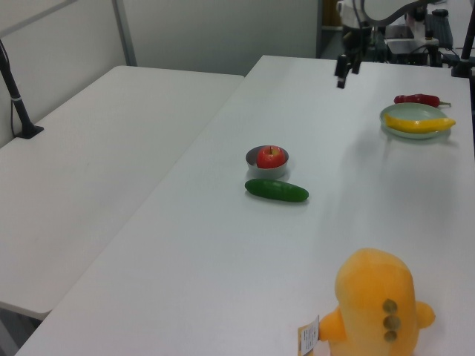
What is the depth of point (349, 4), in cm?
110.2
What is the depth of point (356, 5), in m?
1.093
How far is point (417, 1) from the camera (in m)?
0.937
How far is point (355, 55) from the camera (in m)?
1.195
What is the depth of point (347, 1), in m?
1.106
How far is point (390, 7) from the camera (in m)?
0.963
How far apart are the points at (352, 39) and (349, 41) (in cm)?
1.0
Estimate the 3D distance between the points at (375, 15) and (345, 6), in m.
0.152
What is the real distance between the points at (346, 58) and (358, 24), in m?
0.086
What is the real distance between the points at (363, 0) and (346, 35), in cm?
16.4
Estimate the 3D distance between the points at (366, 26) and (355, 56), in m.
0.098
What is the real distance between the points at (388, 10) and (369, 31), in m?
0.184
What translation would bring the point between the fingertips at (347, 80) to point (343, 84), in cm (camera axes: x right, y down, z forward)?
-2.2, 2.1, -4.1
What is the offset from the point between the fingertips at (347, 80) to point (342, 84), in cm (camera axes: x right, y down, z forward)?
-2.5, 2.2, -4.5
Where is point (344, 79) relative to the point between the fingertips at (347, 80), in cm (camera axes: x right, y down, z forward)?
-2.1, 0.9, -5.3
